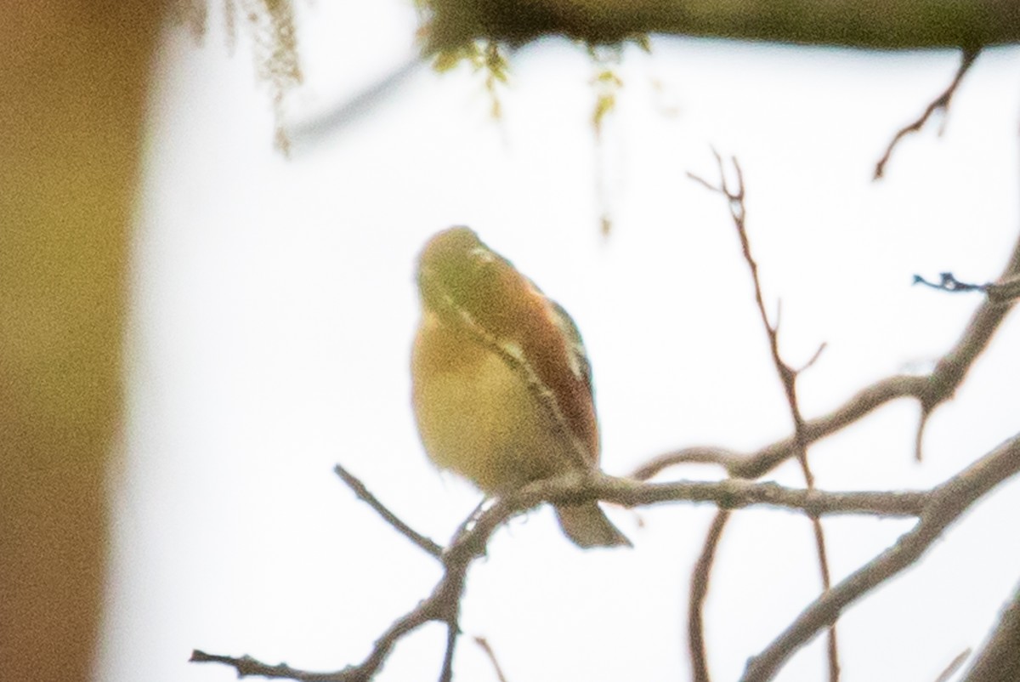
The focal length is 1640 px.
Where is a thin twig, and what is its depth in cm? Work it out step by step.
Pixel: (932, 108)
Opposite edges: (875, 179), (980, 50)
Size in the image = √((980 − 875)² + (179 − 50)²) = 166 px
Real size ≈ 4.8 cm
Distance from the camera = focal length × real size / size in the image = 1640 × 4.8 / 166 = 47.4 cm
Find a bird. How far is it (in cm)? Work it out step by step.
Pixel: (503, 380)
Opposite edges: (435, 235), (580, 545)
Size in the image = √((580 − 435)² + (545 − 235)²) = 342 px
Real size ≈ 10.9 cm
Distance from the camera = focal length × real size / size in the image = 1640 × 10.9 / 342 = 52.3 cm
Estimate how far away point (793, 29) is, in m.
0.400
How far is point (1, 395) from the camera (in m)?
0.392
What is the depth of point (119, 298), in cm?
39.6
